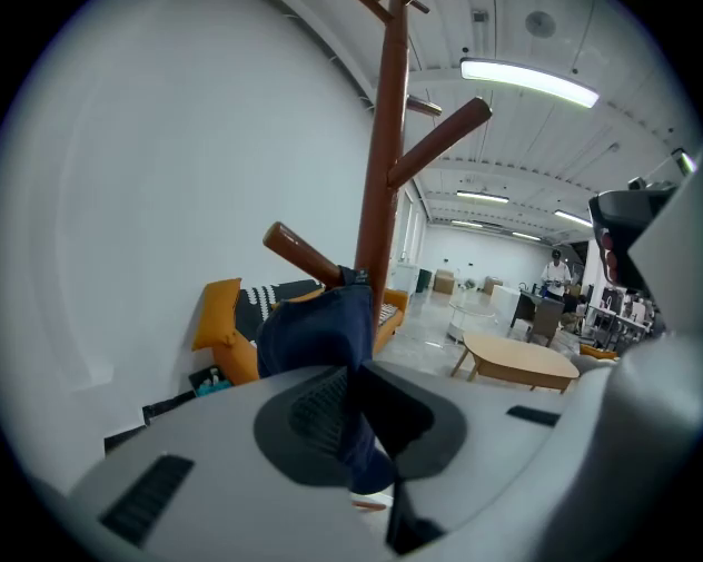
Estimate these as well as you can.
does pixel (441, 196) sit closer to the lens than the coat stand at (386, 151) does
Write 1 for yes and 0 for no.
0
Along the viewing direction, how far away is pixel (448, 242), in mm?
5311 millimetres
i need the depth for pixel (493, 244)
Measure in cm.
463.2 centimetres
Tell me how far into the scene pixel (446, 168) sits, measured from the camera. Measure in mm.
2359 millimetres
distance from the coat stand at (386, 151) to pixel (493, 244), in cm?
666.0 centimetres
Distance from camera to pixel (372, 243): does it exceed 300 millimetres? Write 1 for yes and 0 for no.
0
